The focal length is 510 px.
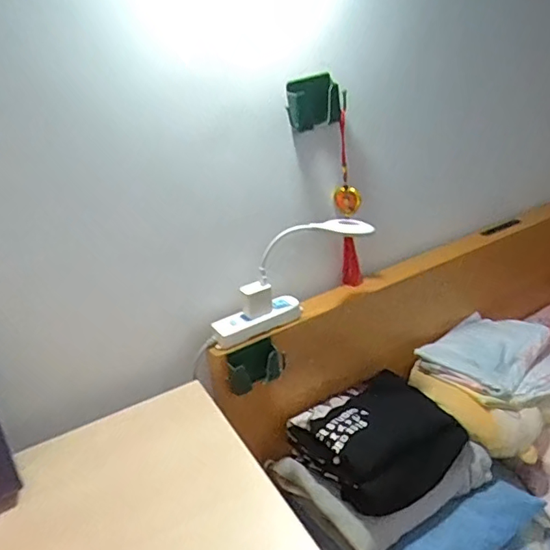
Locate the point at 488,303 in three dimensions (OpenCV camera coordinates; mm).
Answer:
(555, 73, 1332)

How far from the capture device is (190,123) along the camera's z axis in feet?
2.77

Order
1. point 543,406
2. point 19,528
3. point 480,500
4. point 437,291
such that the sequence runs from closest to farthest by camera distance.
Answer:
point 19,528
point 480,500
point 543,406
point 437,291

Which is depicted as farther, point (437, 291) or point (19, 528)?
point (437, 291)

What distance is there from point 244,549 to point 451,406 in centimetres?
55.3

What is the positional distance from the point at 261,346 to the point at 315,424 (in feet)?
0.61

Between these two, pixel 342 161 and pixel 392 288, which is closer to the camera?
pixel 342 161

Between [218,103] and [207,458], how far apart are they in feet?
1.83

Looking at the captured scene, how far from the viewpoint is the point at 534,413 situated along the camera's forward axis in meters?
1.02

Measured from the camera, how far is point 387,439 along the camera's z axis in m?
0.92

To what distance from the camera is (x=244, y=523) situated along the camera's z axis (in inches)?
26.04

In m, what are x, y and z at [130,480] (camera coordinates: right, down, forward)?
(-0.208, 0.295, 0.737)

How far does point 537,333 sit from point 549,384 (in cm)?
12.8

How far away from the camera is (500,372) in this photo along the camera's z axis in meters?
1.07

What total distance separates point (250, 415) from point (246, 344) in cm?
17.1

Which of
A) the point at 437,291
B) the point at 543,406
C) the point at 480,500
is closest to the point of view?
the point at 480,500

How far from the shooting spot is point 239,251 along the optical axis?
3.137 ft

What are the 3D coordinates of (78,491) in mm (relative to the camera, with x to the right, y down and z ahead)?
(-276, 305, 721)

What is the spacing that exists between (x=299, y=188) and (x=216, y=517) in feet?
1.94

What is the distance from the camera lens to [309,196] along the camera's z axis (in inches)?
39.83

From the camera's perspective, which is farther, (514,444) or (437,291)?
(437,291)

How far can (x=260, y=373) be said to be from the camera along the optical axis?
938mm

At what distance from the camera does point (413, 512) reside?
0.89 meters
